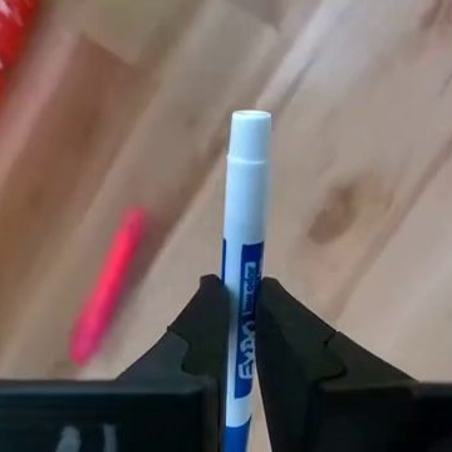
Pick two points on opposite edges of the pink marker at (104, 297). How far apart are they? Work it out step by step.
True span ≈ 9.1 cm
Endpoints: (75, 362), (143, 212)
Span in pixels = √((143 - 75)² + (362 - 212)²) = 165 px
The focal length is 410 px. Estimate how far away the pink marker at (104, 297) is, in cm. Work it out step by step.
Distance = focal length · true span / span in pixels = 410 · 9.1 / 165 = 22.6 cm
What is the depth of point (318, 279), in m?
0.213
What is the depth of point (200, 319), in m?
0.079
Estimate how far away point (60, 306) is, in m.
0.219
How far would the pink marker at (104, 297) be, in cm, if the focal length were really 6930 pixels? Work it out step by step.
Distance = focal length · true span / span in pixels = 6930 · 9.1 / 165 = 382.2 cm
